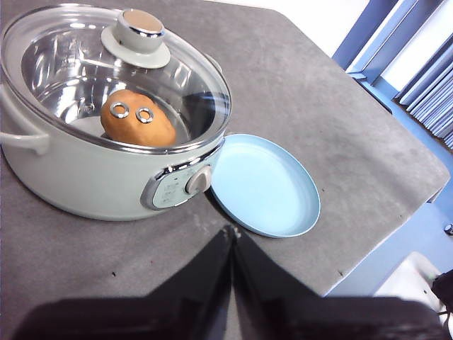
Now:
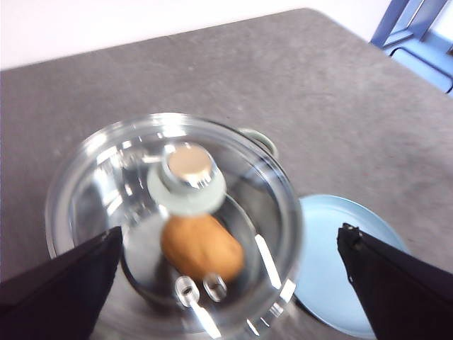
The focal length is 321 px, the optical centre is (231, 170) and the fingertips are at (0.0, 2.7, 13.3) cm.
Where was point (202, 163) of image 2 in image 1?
[153, 25]
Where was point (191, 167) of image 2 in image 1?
[142, 24]
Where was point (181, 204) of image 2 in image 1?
[128, 55]
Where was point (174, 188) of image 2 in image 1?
[124, 39]
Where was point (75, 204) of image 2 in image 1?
[31, 52]
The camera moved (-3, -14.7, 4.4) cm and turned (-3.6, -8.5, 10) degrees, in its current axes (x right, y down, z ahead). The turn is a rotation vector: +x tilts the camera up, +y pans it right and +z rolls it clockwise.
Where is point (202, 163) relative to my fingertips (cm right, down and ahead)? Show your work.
In image 1: (153, 25)
Lens distortion: small
Without the rotation = (153, 25) rotated by (3.6, 8.5, -10) degrees = (175, 17)
Disparity in y = 17 - 163 = -146 px
Pixels from centre = 17 - 170 = -153 px
Depth = (focal length * move down - pixels from centre * move ahead) / disparity = (321 * (-14.7) - (-153) * 4.4) / (-146) = (-4718.7 - (-673.2)) / (-146) = -4045.5 / (-146) = 27.7 cm
Right of the camera = (x - centre x) * depth / focal length = (202 - 231) * 27.7 / 321 = -2.5 cm
Down from the camera = (y - centre y) * depth / focal length = (163 - 170) * 27.7 / 321 = -0.6 cm
From the fingertips = (right, down, depth) - fingertips = (-2.5, -0.6, 27.7) - (0.0, 2.7, 13.3) = (-2.5, -3.3, 14.4) cm
Would the fingertips close on that exact spot? no
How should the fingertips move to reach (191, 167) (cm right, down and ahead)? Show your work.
In image 1: (142, 24)
Lens distortion: small
Without the rotation = (142, 24) rotated by (3.6, 8.5, -10) degrees = (164, 18)
Disparity in y = 18 - 167 = -149 px
Pixels from centre = 18 - 170 = -152 px
Depth = (focal length * move down - pixels from centre * move ahead) / disparity = (321 * (-14.7) - (-152) * 4.4) / (-149) = (-4718.7 - (-668.8)) / (-149) = -4049.9 / (-149) = 27.2 cm
Right of the camera = (x - centre x) * depth / focal length = (191 - 231) * 27.2 / 321 = -3.4 cm
Down from the camera = (y - centre y) * depth / focal length = (167 - 170) * 27.2 / 321 = -0.3 cm
From the fingertips = (right, down, depth) - fingertips = (-3.4, -0.3, 27.2) - (0.0, 2.7, 13.3) = (-3.4, -3.0, 13.9) cm
Would the fingertips close on that exact spot? no
